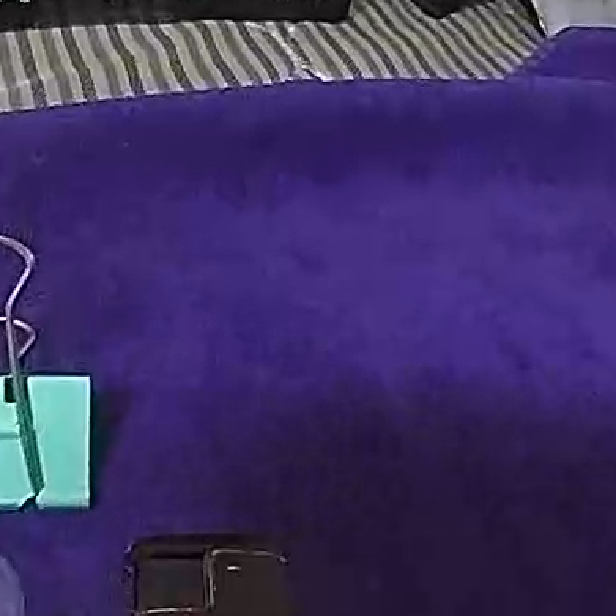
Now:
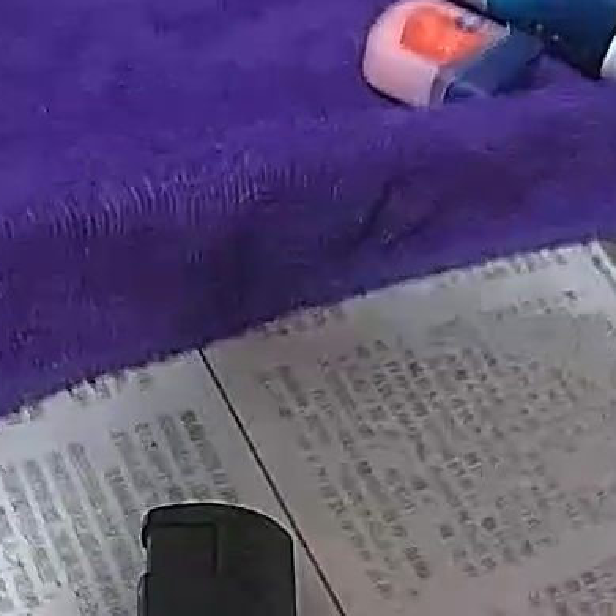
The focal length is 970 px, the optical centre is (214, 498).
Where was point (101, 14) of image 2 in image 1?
[495, 488]
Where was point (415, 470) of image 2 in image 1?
out of view
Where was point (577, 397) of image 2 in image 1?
out of view
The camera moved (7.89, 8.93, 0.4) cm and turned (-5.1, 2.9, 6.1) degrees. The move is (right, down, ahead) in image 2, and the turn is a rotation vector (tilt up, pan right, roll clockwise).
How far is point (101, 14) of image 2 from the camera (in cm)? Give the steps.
Match in image 1: (495, 488)
Lens distortion: too large to triangulate
Estimated depth ≈ 21.3 cm
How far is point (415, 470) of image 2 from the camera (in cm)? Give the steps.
Match in image 1: out of view, so can't triangulate
Estimated depth ≈ 16.4 cm
